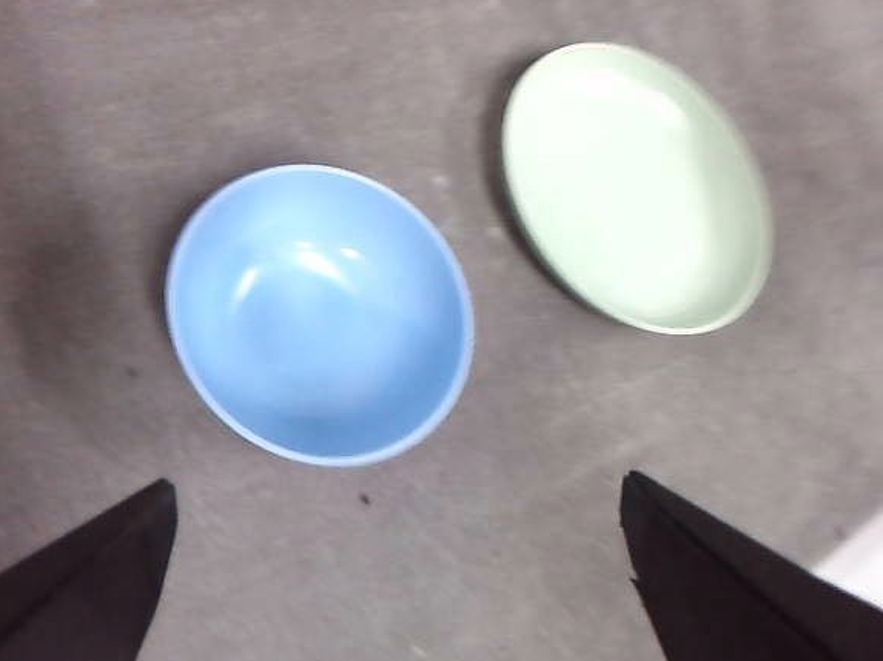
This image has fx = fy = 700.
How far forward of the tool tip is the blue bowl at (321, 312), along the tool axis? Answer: 22.9 cm
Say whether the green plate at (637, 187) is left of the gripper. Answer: No
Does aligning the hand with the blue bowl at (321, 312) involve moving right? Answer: No
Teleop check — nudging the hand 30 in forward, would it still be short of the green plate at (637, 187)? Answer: No
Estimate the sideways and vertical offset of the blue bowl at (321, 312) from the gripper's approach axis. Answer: Left by 4.2 cm, down by 4.5 cm
